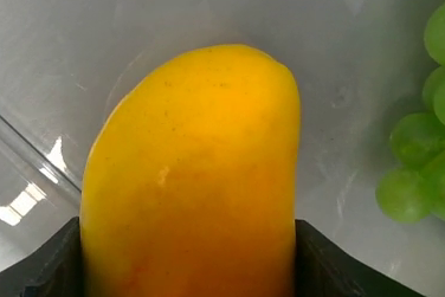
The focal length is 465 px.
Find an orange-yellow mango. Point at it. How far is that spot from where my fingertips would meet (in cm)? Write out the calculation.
Where the fingertips would meet: at (192, 227), depth ≈ 14.9 cm
Orange-yellow mango: at (190, 233), depth ≈ 11.4 cm
Forward = object depth - fingertip depth = 11.4 - 14.9 = -3.5 cm
Right of the fingertips ≈ 0.0 cm
Down from the fingertips ≈ -0.3 cm
Straight-line distance = sqrt(forward^2 + right^2 + down^2) = sqrt((-3.5)^2 + 0.0^2 + (-0.3)^2) = 3.5 cm
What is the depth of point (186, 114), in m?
0.119
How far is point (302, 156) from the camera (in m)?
0.163
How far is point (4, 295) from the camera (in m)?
0.084
